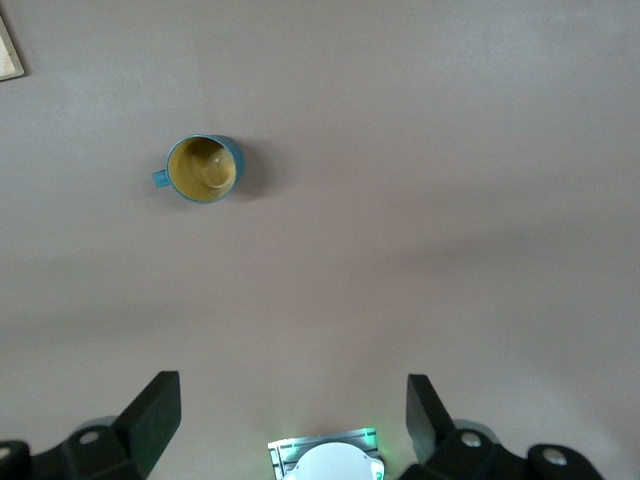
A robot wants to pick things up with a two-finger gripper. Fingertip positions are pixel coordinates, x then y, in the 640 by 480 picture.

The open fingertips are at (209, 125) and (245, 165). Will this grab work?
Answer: Yes

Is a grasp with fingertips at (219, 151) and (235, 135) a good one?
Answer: Yes

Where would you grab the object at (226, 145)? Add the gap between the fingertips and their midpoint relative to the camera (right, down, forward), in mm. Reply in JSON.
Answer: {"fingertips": [[221, 152], [235, 136]], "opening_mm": 27, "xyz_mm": [-121, -124, 494]}

